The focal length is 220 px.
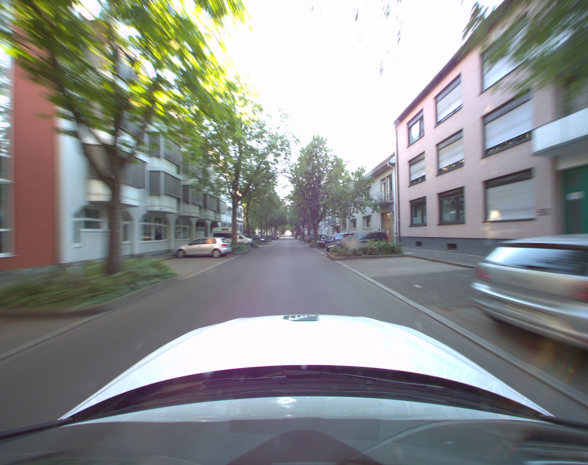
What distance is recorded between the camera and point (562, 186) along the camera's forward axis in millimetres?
7674

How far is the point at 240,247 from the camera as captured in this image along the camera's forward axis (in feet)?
63.1

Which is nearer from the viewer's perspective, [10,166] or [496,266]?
[496,266]

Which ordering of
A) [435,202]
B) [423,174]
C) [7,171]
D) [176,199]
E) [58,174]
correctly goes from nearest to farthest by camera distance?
1. [7,171]
2. [58,174]
3. [435,202]
4. [423,174]
5. [176,199]

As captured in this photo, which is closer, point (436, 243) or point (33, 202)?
point (33, 202)

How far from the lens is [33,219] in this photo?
9300 mm

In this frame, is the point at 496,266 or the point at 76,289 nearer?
the point at 496,266

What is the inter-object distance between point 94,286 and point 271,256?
11079 mm

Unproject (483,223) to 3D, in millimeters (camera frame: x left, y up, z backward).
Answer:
(-8763, 331, -10374)

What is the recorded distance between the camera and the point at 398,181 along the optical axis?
1821cm

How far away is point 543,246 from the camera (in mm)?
2925

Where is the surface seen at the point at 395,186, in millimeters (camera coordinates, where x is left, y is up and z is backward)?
(-8382, 3848, -19011)

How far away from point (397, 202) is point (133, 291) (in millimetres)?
18392

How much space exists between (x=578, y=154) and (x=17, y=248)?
20495mm

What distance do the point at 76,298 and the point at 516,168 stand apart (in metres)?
14.8

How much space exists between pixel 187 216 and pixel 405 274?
20901mm

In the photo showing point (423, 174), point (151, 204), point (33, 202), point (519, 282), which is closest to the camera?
point (519, 282)

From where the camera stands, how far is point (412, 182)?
659 inches

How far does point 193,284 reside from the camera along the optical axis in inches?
289

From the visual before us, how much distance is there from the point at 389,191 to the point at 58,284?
20.9m

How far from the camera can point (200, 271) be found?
10049 millimetres

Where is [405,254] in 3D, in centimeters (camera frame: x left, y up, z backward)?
(-637, -135, -1311)

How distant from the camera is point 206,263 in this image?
13056 mm
